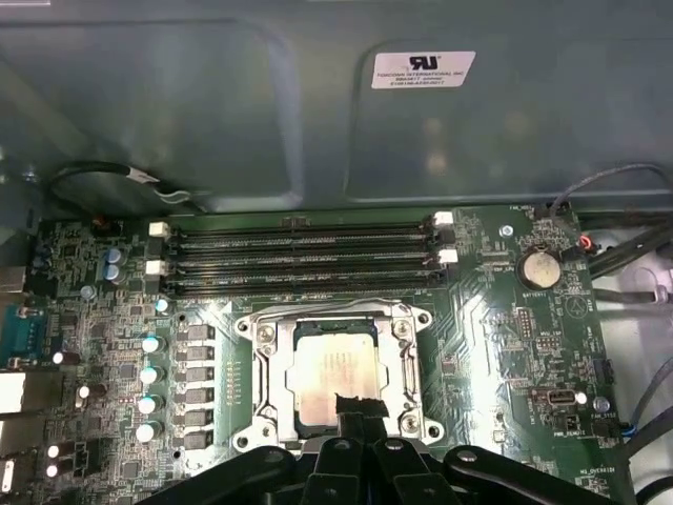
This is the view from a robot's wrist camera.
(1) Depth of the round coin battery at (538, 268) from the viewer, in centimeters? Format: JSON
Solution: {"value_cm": 22.5}
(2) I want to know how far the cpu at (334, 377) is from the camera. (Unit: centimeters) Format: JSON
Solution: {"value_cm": 20.6}
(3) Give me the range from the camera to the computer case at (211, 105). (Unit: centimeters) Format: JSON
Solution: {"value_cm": 14.5}
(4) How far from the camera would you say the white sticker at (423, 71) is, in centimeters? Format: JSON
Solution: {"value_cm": 13.2}
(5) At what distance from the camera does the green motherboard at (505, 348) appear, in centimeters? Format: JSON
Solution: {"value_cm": 21.9}
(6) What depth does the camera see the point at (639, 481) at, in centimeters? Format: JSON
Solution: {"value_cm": 21.6}
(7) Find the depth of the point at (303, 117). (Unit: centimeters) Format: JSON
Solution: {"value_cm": 15.3}
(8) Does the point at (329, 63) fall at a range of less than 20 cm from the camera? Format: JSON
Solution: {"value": true}
